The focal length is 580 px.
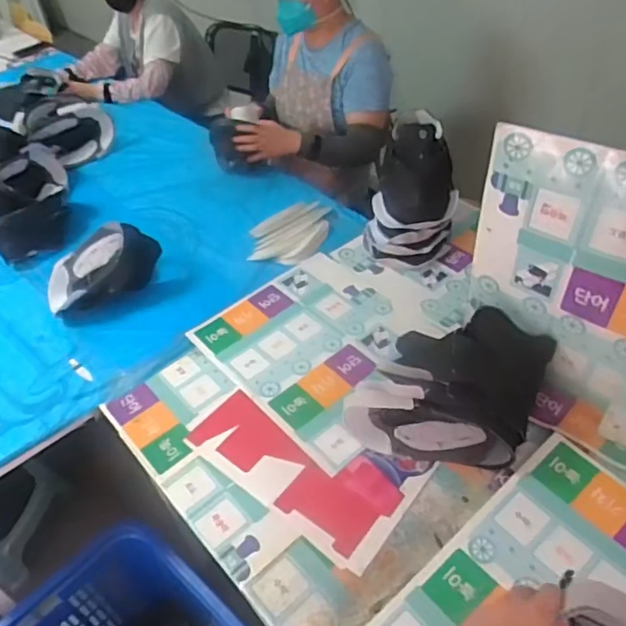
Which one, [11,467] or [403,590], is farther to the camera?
[11,467]

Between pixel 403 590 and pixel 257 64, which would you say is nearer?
pixel 403 590

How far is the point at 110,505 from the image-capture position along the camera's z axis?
202.9 centimetres

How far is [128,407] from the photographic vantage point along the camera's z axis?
3.768 ft

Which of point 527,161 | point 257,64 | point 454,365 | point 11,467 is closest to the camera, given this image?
point 527,161

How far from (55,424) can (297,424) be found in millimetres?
474

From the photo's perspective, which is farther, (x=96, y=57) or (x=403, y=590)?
(x=96, y=57)

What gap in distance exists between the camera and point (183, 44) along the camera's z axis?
2.224 meters

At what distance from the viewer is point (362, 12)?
2.229 m

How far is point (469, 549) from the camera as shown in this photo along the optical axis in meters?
0.884

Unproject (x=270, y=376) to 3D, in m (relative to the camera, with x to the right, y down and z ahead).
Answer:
(-0.085, 0.127, 1.169)

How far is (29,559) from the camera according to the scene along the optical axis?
171.6 centimetres

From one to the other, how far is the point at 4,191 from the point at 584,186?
4.645ft

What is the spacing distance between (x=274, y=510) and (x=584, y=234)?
0.641 m

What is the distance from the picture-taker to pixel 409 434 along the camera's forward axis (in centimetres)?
104.7

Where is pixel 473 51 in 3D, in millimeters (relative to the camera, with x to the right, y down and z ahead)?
(565, -924, 2058)

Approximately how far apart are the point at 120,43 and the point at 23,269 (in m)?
1.351

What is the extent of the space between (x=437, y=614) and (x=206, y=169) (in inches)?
54.32

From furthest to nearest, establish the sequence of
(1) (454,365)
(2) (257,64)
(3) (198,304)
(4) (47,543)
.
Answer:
1. (2) (257,64)
2. (4) (47,543)
3. (3) (198,304)
4. (1) (454,365)

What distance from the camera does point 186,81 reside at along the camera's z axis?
2.264 meters

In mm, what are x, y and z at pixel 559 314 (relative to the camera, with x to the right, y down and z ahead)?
(396, 2, 939)

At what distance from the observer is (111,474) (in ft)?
6.709

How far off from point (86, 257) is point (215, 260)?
308mm
